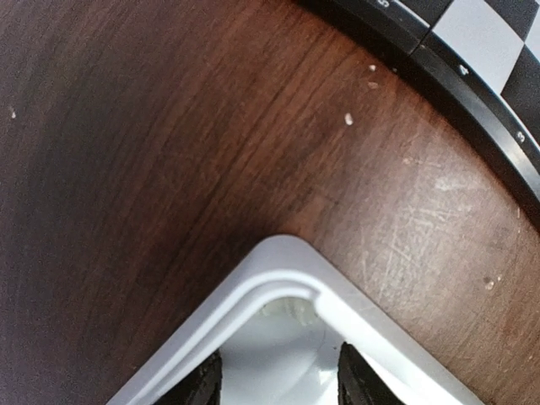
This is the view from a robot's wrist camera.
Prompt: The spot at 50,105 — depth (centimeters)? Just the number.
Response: 9

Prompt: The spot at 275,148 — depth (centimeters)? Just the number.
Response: 9

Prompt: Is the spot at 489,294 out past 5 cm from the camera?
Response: Yes

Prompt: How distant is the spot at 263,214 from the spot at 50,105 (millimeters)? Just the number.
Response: 104

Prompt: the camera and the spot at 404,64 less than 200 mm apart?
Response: Yes

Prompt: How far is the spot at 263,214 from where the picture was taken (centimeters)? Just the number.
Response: 9

